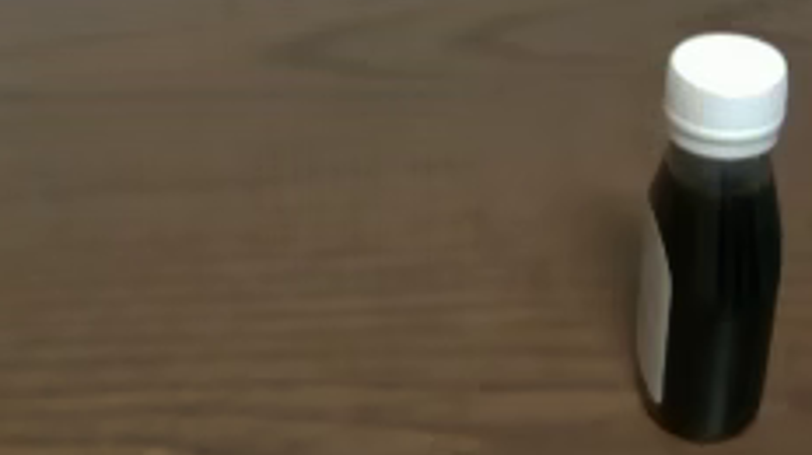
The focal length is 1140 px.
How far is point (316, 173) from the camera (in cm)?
44.4
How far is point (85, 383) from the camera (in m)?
0.349
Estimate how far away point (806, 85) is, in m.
0.493
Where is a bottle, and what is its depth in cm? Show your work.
Location: (715, 218)
Endpoints: (644, 231), (777, 243)
Apparent span = sqrt((777 - 644)**2 + (243 - 231)**2) = 134 px
Physical span ~ 3.4 cm
Distance = focal length * physical span / apparent span = 1140 * 3.4 / 134 = 28.9 cm
